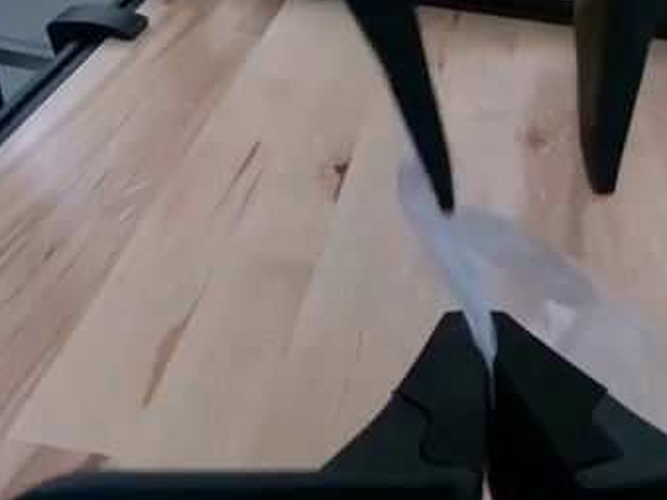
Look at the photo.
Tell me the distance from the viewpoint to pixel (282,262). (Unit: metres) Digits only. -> 0.302
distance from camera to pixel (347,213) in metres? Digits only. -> 0.325
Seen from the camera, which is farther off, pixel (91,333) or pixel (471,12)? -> pixel (471,12)
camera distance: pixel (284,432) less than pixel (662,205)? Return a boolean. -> true
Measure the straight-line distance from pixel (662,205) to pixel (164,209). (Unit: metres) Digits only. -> 0.261
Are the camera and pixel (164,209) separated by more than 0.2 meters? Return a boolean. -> true
